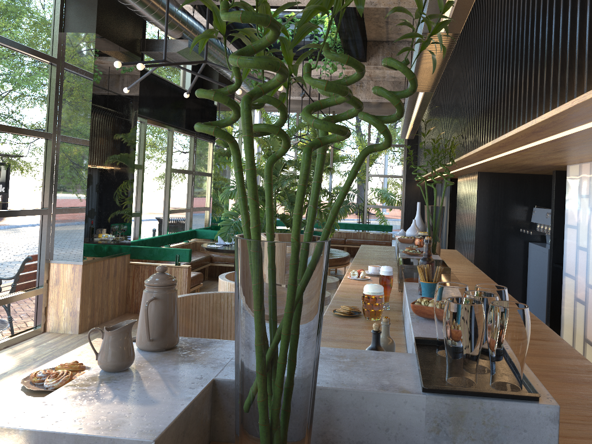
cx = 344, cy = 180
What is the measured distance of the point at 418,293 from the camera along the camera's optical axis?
2.42 meters

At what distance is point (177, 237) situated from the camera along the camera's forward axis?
8604mm

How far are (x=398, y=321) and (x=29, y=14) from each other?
4981 millimetres

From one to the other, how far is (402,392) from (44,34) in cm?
574

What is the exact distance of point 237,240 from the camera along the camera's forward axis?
1.03 m

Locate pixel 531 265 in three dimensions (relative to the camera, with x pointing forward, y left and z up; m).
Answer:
(6.70, -2.44, -1.11)

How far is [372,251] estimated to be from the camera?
5464mm

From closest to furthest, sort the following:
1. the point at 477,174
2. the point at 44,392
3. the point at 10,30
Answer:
the point at 44,392 < the point at 10,30 < the point at 477,174

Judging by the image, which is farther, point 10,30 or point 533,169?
point 533,169

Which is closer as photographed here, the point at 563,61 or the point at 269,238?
the point at 269,238

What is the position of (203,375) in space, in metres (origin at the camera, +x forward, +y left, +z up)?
(1.27, 0.35, -0.48)

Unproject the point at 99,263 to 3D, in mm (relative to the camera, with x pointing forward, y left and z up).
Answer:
(5871, 2810, -949)

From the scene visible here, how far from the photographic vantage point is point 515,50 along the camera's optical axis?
2.98 m

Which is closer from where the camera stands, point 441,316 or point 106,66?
point 441,316

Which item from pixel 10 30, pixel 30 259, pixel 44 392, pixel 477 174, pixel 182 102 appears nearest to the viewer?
pixel 44 392

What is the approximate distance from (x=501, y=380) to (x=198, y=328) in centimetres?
177

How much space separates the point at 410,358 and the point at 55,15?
18.9ft

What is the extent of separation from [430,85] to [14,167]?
4330 millimetres

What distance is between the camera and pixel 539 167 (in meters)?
5.63

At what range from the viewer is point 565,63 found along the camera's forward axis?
217 cm

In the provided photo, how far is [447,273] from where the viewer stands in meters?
3.12

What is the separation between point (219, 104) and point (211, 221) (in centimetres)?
219

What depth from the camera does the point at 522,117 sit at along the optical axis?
277 cm
